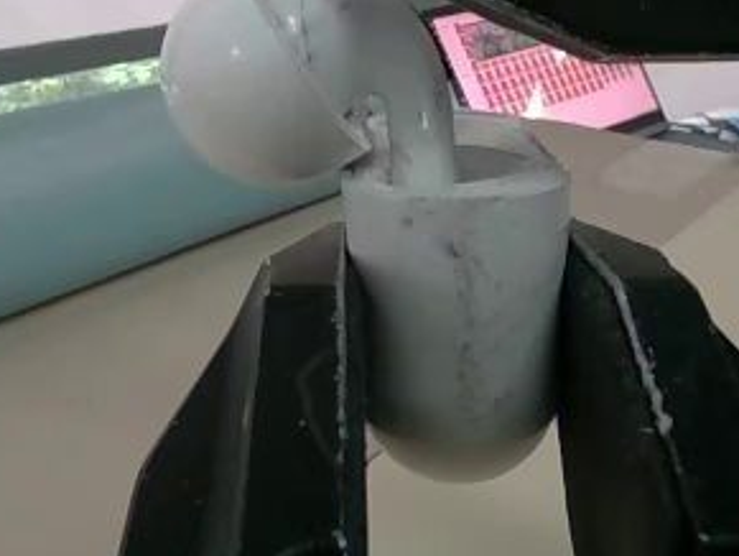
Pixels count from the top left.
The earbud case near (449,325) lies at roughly 3 in from the camera.
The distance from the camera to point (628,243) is 3 in.
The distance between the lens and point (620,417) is 3 in.
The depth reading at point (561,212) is 3 in.
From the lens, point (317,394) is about 3 in away.
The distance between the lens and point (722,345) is 3 in.
